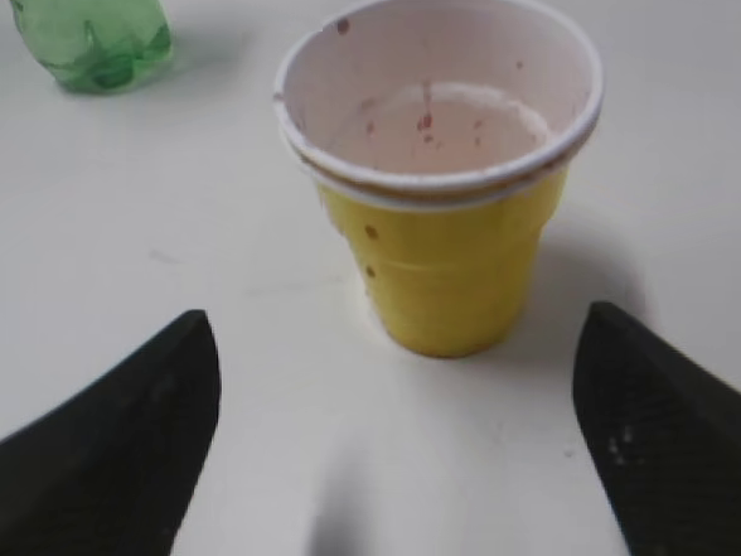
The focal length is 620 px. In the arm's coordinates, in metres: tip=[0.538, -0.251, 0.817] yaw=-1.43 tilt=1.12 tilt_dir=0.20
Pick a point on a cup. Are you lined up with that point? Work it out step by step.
Cup: at (437, 111)
Going straight down, the gripper lands at: (420, 453)
Offset right in the picture ≈ 0.012 m
Offset up in the picture ≈ 0.077 m
Picture right, in the arm's axes = (cos(yaw), sin(yaw)) = (cos(-1.43), sin(-1.43)) = (0.140, -0.990)
Picture up, in the arm's axes = (-sin(yaw), cos(yaw)) = (0.990, 0.140)
Move = offset right × picture right + offset up × picture up = 0.012 × (0.140, -0.990) + 0.077 × (0.990, 0.140) = (0.078, -0.001) m
Target = tip + move = (0.538, -0.251) + (0.078, -0.001) = (0.616, -0.252) m
Distance to move = √(0.078² + (-0.001)²) = 0.078 m
Lined up (within 0.02 m)? 0.078 ≥ 0.02, so no
